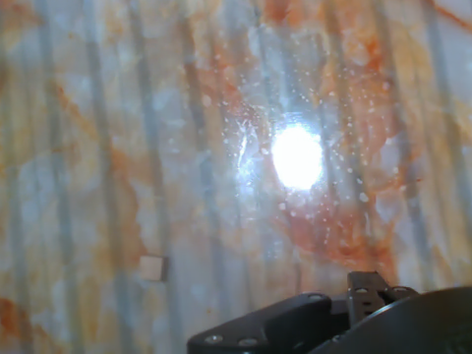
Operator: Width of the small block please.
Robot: approx. 0.022m
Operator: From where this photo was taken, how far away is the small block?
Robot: approx. 0.404m
